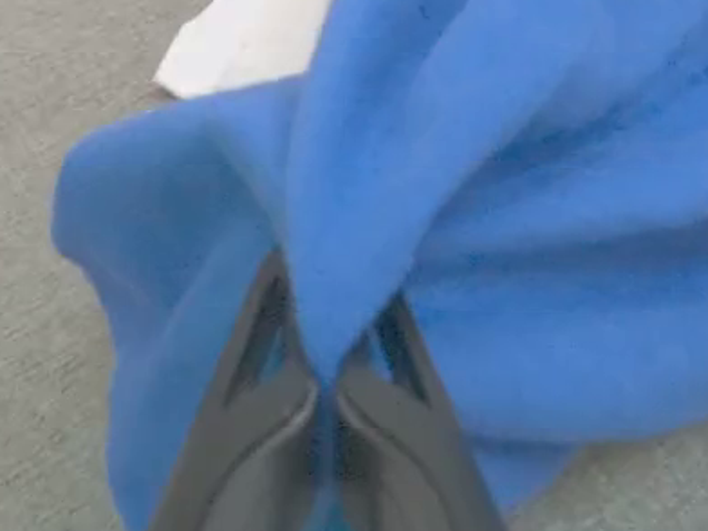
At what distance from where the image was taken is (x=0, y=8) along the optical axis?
0.788ft

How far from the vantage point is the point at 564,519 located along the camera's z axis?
8.42 inches

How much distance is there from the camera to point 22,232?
0.682ft

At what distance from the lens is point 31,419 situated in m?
0.189

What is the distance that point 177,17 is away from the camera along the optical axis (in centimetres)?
23.9

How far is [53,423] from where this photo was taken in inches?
7.42

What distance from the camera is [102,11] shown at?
0.240m
